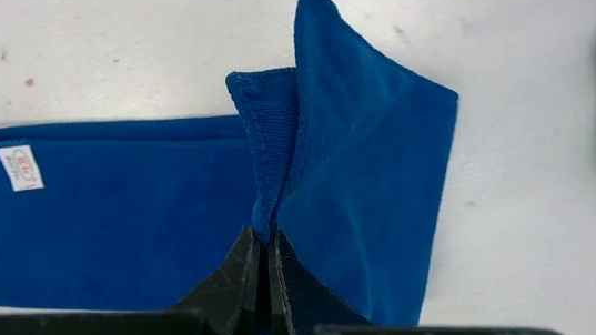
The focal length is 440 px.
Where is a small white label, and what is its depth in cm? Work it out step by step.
Pixel: (21, 169)
Edge pixels: (12, 147), (28, 188)
Apparent span = sqrt((28 - 12)**2 + (188 - 147)**2) = 44 px
Real span ~ 3.4 cm
Distance = focal length * real span / apparent span = 440 * 3.4 / 44 = 34.0 cm
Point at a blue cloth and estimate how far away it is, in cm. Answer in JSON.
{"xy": [110, 196], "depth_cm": 33.8}
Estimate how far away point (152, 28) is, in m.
0.309
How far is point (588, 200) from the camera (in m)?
0.312
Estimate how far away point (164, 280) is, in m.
0.350
